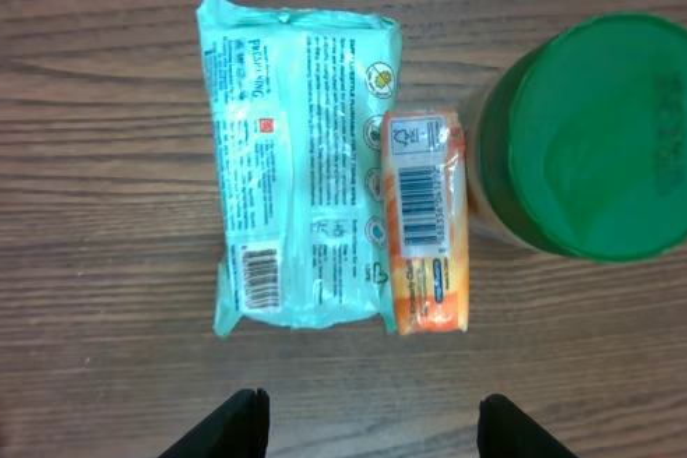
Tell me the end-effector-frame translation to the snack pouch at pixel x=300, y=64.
left 0.027 metres, up 0.064 metres and forward 0.103 metres
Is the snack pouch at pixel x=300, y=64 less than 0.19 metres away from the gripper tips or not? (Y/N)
Y
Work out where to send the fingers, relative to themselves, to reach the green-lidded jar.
right 0.060 metres, up 0.050 metres and forward 0.049 metres
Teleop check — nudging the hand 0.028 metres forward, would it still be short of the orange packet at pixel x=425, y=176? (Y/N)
Y
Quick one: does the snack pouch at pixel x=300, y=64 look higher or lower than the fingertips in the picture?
higher
